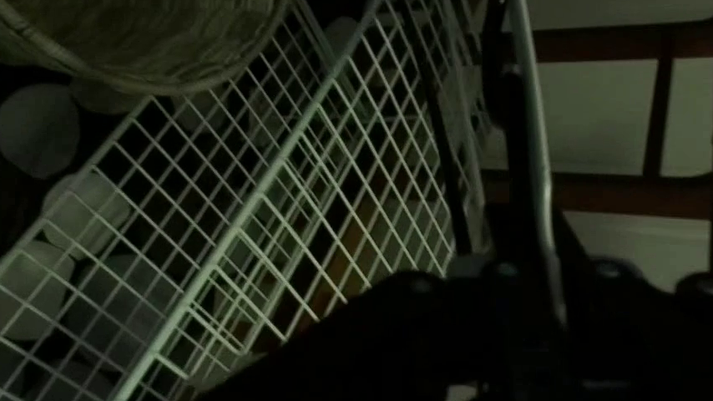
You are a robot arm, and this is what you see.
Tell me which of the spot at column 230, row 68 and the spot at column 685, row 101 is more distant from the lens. the spot at column 685, row 101
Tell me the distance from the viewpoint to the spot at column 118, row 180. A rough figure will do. 69 cm
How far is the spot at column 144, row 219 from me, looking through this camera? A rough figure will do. 72 cm
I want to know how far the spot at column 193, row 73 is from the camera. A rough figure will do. 45 cm
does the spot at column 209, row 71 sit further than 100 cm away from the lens nope
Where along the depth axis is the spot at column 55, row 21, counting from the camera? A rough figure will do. 60 cm
